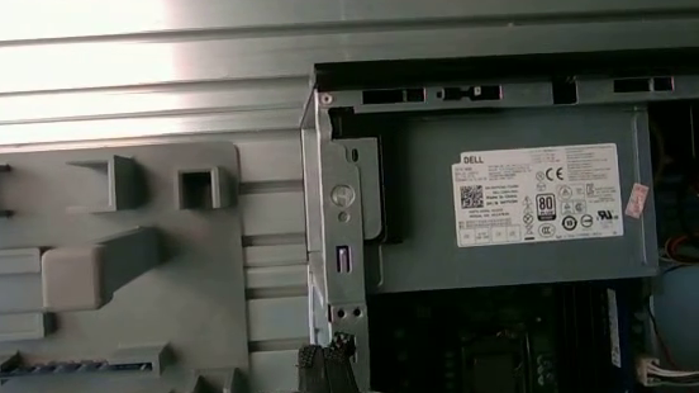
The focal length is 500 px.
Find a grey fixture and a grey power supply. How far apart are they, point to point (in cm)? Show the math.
Grey fixture: at (194, 293), depth ≈ 37.2 cm
Grey power supply: at (509, 217), depth ≈ 22.6 cm
Gap across the image ≈ 18.4 cm
Depth gap = 37.2 - 22.6 = 14.6 cm
Distance = √(gap across the image² + depth gap²) = √(18.4² + 14.6²) = 23.5 cm
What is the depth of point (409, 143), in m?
0.225
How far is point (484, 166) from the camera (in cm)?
22.6
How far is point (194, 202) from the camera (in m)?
0.360
